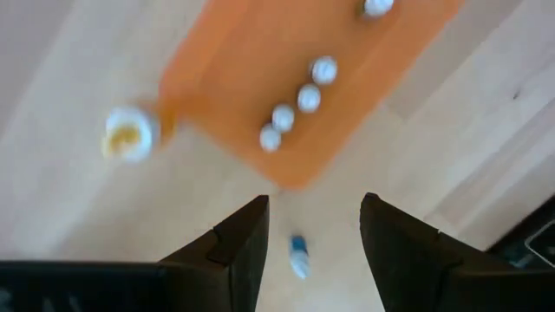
1. If the blue bottle at column 298, row 256 is towed to the right on screen, is it being pulled toward the orange-topped bottle at column 128, row 134?
No
2. Would a line sliding down from the top of the photo reach the orange-topped bottle at column 128, row 134 before the blue bottle at column 298, row 256?
Yes
3. When the blue bottle at column 298, row 256 is spotted before the orange-topped bottle at column 128, row 134 during a straight side-to-side glance across the photo, toward which side, left or right, is the glance moving?
Left
4. If someone wrongly assumed the blue bottle at column 298, row 256 and the orange-topped bottle at column 128, row 134 were equally far from the camera, would they overestimate or underestimate how big the orange-topped bottle at column 128, row 134 is compared with the blue bottle at column 298, row 256?
Overestimate
